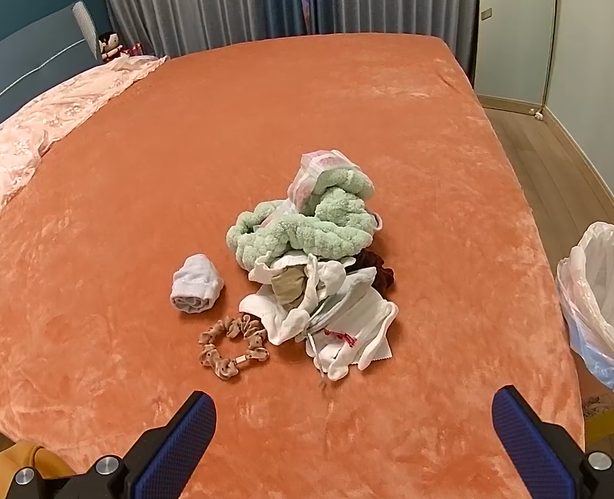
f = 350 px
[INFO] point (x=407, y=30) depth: 1.672 meters
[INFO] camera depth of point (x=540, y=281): 0.360 meters
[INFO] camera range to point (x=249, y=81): 0.989 meters
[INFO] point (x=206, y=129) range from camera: 0.775 meters
